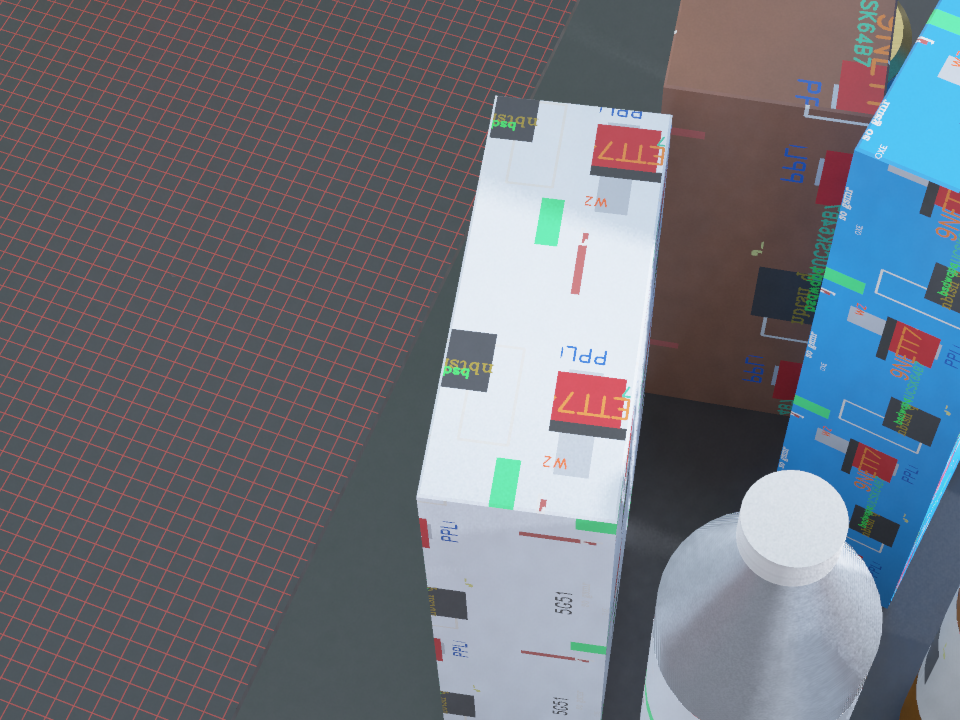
The range from the camera to the box located at column 757, row 187 is 655 mm.
From the camera's viewpoint, the farther of the bottle located at column 765, row 612 and the surface at column 247, row 403 is the surface at column 247, row 403.
Taking depth into account, the bottle located at column 765, row 612 and the surface at column 831, row 342 are 109 mm apart.
Looking through the camera, the surface at column 440, row 543 is about 577 mm away.
As for the surface at column 253, row 51 and the surface at column 641, row 602, the farther away is the surface at column 253, row 51.
The camera sees the surface at column 831, row 342 at a depth of 611 mm.
